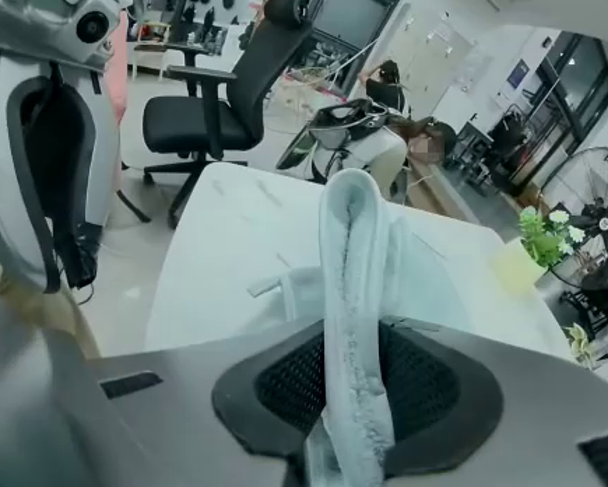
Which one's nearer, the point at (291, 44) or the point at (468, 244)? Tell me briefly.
Going with the point at (468, 244).
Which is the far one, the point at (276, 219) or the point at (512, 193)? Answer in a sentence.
I'd go with the point at (512, 193).
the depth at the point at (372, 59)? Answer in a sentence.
That's 1872 millimetres.
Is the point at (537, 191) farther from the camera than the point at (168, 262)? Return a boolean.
True
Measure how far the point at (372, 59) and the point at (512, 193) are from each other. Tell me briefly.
Approximately 4617 millimetres.
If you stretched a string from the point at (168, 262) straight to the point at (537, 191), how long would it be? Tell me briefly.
Roughly 6343 millimetres in a straight line.
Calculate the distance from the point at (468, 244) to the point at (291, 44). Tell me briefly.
Somewhere around 976 millimetres.
